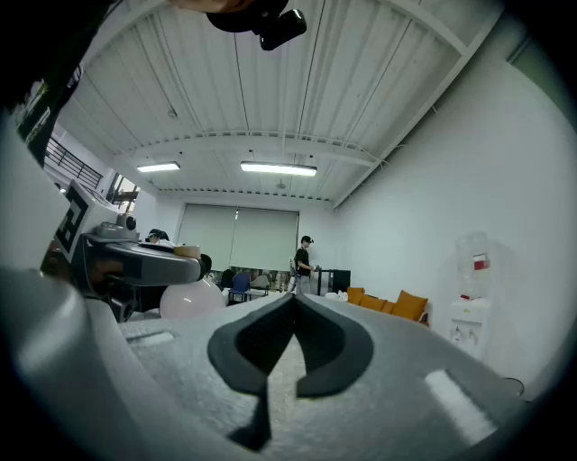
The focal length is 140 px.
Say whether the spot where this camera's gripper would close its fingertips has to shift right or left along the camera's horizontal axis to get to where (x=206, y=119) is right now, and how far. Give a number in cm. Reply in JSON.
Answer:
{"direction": "left", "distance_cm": 121.7}

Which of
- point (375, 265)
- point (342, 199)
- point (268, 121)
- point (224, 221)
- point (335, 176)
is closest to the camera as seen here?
point (268, 121)

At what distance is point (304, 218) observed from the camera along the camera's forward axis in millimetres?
3830

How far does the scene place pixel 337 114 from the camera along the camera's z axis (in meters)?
1.422

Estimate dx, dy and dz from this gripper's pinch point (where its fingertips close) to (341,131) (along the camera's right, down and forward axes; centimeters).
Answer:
(76.9, -150.8, 155.9)

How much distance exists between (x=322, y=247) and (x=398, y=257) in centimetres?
218.8

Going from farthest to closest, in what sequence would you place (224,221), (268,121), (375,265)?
(224,221)
(375,265)
(268,121)

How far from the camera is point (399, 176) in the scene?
1.591m

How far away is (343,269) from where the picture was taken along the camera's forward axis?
3.198m

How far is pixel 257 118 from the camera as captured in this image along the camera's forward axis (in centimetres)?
156.7

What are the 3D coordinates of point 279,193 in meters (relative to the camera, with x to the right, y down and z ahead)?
(-0.258, -1.038, 3.729)

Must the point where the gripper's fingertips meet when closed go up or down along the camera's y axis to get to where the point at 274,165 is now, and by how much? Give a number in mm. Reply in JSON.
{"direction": "up", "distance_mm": 1067}

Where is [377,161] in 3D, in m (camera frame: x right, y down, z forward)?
(1.445, -1.126, 1.868)

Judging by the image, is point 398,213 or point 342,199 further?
point 342,199

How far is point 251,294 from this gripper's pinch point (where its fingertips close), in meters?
3.318

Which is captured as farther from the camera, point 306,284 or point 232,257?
point 232,257

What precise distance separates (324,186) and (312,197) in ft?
2.152

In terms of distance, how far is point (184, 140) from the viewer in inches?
70.35

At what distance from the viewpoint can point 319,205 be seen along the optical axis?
388.2 centimetres

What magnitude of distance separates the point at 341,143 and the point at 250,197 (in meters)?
2.787

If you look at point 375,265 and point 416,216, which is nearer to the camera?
point 416,216

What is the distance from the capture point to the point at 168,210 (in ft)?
11.670

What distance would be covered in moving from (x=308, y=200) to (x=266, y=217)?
1.341 metres

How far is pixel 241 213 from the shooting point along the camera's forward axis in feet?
13.007

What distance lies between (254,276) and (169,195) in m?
3.958

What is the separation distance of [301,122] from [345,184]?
182.6 cm

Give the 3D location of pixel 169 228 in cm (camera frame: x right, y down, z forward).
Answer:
(-371.1, -5.8, 344.8)
